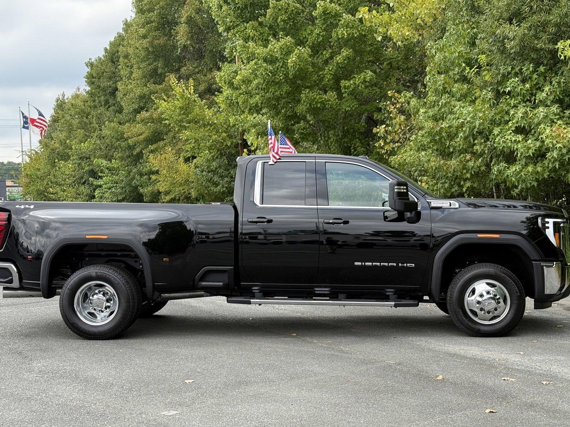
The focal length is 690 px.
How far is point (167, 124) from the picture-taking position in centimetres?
3847

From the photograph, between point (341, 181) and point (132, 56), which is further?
point (132, 56)

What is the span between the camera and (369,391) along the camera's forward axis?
18.9 feet

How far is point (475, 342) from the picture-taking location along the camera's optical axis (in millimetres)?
7808

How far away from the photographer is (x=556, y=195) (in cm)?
1500

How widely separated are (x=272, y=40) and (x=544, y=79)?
955 centimetres

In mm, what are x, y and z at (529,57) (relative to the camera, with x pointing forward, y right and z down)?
(12379, 4337, -2770)

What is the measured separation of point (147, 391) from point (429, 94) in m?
11.0

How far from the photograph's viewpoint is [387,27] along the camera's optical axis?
1831 cm

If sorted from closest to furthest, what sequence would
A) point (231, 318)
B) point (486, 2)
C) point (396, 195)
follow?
point (396, 195), point (231, 318), point (486, 2)

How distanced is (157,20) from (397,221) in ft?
130

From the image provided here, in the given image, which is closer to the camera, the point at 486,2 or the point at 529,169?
the point at 529,169

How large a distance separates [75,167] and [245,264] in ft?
186

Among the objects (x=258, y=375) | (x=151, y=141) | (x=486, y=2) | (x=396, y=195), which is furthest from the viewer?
(x=151, y=141)

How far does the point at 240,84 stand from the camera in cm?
2119

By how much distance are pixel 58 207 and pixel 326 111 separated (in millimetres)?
13592

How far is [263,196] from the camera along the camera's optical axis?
323 inches

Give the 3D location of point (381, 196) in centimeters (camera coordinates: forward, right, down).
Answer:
(818, 113, -20)

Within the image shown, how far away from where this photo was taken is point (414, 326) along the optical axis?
8944 millimetres

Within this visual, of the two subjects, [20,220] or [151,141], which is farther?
[151,141]

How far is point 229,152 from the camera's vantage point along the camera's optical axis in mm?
31465

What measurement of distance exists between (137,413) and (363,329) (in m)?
4.10

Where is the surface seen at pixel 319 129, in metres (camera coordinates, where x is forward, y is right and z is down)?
(21.84, 1.08, -2.64)
